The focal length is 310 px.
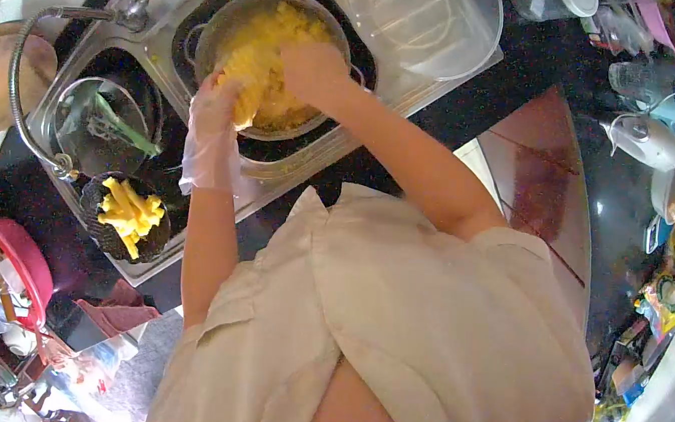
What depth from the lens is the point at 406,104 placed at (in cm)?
44.8

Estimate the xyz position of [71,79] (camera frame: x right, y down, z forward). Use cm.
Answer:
(-49.4, -25.4, 38.3)

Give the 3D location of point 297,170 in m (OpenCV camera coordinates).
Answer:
(-0.065, -0.066, 0.501)

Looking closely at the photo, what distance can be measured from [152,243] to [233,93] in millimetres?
369

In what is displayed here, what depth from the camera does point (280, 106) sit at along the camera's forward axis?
517 mm

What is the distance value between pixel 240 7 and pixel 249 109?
0.658 ft

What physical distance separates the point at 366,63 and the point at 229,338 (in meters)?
0.43

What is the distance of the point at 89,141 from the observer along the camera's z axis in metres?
0.52

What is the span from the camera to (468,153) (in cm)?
128.4

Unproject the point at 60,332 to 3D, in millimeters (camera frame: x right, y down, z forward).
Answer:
(-980, 476, 720)

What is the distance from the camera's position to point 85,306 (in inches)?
23.95

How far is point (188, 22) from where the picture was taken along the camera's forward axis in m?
0.40

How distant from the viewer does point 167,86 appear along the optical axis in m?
0.43

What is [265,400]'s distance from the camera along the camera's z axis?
0.18 meters

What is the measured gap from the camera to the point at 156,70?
41.3 centimetres
